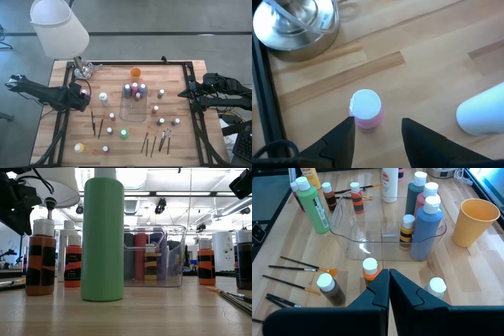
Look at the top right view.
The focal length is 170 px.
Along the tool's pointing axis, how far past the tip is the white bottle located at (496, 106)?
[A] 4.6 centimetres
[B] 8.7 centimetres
[A] 4.6 centimetres
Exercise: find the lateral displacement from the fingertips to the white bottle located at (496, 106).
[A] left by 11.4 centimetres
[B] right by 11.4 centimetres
[B] right by 11.4 centimetres
